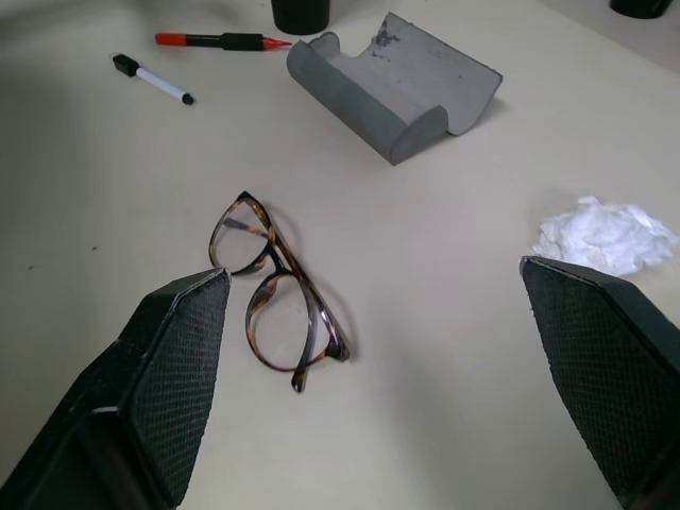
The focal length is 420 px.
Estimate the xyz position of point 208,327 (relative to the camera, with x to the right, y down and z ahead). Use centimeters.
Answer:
(-2.6, 1.5, 8.5)

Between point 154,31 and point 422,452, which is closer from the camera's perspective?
point 422,452

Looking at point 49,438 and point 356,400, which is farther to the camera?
point 356,400

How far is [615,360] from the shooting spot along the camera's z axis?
6.7cm

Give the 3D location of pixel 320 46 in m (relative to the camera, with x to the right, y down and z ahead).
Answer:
(-0.014, -0.187, 0.374)

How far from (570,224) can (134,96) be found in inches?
14.18

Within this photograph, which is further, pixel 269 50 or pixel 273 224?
pixel 269 50

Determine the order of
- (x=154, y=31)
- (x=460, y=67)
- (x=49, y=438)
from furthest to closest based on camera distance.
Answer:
(x=154, y=31) > (x=460, y=67) > (x=49, y=438)

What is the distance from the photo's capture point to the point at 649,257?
22.6 cm

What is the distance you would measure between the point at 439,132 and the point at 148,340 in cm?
29.2

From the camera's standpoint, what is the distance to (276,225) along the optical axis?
274 mm

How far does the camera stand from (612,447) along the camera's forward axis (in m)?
0.068

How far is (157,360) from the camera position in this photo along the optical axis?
0.206ft

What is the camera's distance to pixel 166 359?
65 millimetres

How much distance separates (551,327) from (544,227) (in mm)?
193

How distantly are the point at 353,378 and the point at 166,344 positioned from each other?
6.13 inches

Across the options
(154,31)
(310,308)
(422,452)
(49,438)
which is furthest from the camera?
(154,31)

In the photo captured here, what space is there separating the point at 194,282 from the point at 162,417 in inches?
1.09

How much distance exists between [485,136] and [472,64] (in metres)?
0.058

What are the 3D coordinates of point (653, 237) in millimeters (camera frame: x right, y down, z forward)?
(171, -10, 224)

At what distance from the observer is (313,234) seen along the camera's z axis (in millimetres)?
269

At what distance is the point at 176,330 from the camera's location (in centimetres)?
7.0

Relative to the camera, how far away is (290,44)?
16.54 inches
